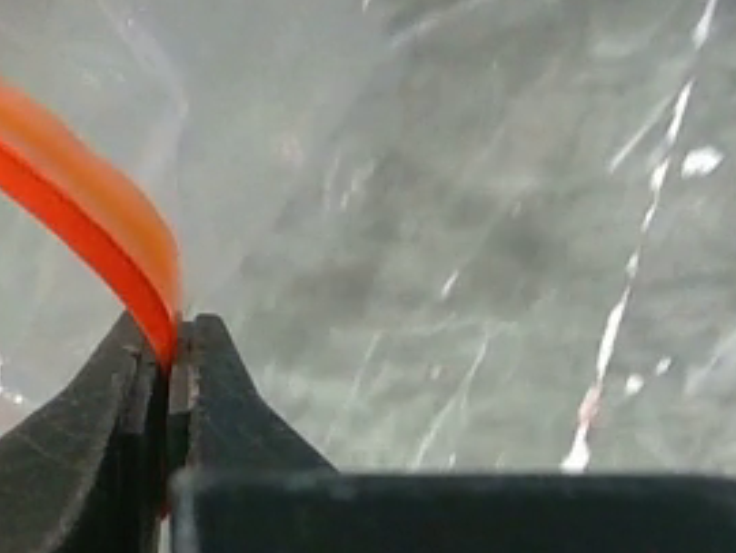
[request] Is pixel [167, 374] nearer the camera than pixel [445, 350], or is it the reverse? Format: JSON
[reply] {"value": "pixel [167, 374]"}
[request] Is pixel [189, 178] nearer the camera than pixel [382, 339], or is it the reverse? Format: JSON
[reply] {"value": "pixel [382, 339]"}
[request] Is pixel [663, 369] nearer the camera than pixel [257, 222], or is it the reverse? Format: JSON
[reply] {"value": "pixel [663, 369]"}
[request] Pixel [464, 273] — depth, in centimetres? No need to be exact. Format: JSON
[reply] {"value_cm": 31}
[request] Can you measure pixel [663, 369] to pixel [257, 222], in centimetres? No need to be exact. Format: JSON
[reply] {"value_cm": 14}
